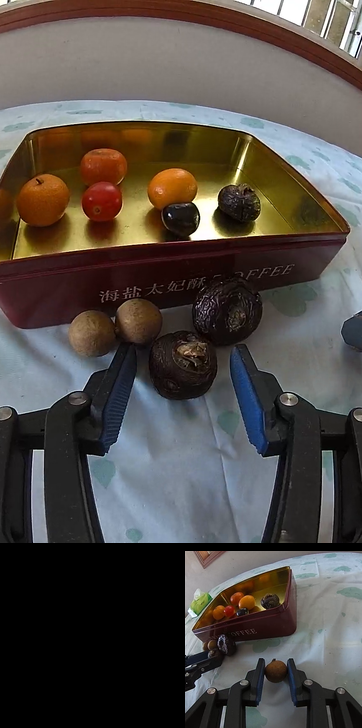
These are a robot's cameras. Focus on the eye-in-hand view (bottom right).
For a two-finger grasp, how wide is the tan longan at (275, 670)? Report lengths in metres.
0.024 metres.

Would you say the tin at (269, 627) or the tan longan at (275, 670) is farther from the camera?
The tin.

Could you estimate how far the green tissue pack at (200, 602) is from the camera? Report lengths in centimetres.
44.1 centimetres.

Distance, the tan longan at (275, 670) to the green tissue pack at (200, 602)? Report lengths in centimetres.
54.1 centimetres.

